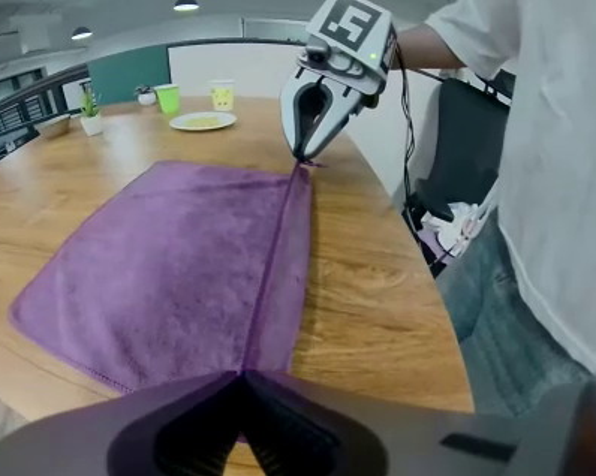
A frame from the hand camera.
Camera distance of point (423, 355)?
It's roughly 157 mm from the lens.
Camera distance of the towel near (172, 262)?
It's roughly 168 mm from the lens.
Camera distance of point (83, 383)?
It's roughly 81 mm from the lens.
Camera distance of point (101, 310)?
It's roughly 120 mm from the lens.
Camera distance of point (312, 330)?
It's roughly 154 mm from the lens.
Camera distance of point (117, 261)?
It's roughly 156 mm from the lens.
